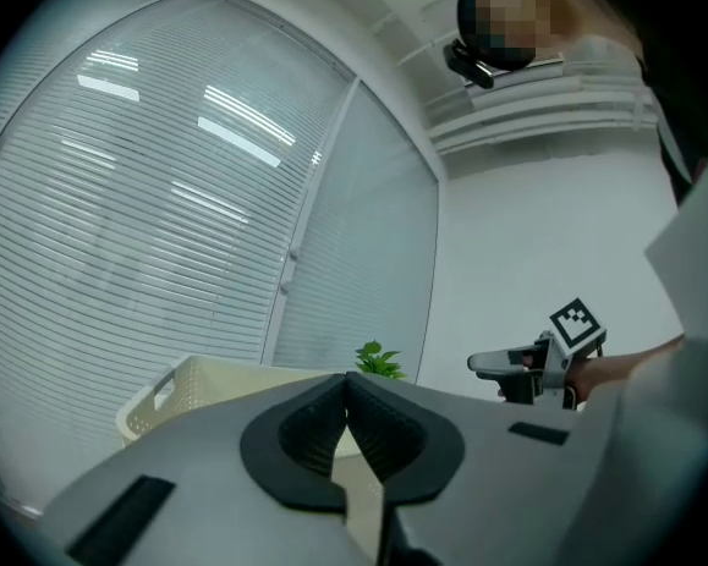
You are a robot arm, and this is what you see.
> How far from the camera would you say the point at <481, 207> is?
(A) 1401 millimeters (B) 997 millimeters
A
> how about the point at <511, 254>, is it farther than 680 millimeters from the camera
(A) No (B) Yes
B
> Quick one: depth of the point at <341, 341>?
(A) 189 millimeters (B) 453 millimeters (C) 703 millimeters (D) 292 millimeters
C
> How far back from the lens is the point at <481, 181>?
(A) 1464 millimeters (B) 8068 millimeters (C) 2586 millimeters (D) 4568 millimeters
A
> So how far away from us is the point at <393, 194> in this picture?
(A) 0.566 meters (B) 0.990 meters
B
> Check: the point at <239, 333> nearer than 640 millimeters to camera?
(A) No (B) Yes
B
